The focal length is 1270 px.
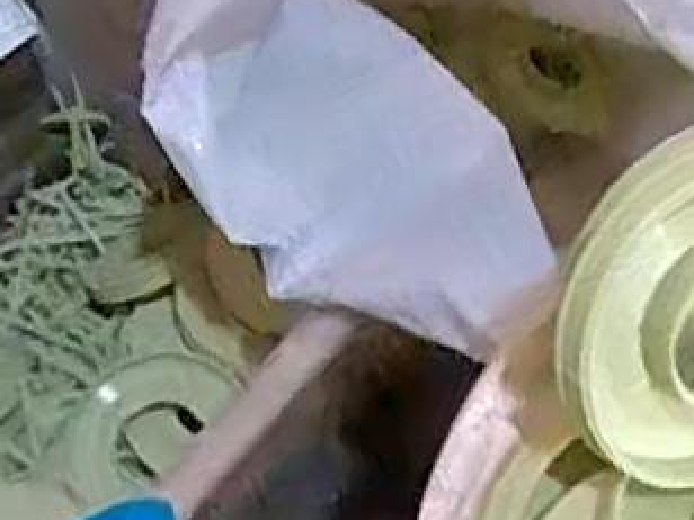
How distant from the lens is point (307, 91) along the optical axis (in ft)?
2.79

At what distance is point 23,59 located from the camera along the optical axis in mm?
1034

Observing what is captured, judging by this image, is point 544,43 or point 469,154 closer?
point 469,154

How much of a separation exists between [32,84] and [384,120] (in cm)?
35.5

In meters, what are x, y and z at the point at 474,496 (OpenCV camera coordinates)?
(0.050, 0.091, 0.498)

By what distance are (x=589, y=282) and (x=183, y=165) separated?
1.168 ft

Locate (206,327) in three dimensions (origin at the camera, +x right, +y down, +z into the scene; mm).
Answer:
(-100, 48, 931)

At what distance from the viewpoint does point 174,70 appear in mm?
734

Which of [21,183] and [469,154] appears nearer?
[469,154]

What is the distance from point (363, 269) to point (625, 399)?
11.55 inches

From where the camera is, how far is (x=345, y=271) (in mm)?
749

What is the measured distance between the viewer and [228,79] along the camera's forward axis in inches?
33.79

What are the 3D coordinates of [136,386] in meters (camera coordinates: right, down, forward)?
(-0.144, 0.086, 0.901)

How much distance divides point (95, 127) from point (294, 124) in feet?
0.96

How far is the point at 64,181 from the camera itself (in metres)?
1.08

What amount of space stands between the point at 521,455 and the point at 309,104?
0.40m

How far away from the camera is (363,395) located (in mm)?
916

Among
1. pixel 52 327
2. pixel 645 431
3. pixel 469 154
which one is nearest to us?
pixel 645 431

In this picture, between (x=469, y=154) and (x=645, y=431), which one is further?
(x=469, y=154)

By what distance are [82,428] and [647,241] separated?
55.7cm

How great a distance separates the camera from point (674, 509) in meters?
0.49

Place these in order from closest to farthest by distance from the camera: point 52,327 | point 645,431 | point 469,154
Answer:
point 645,431 < point 469,154 < point 52,327

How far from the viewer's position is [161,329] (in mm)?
992
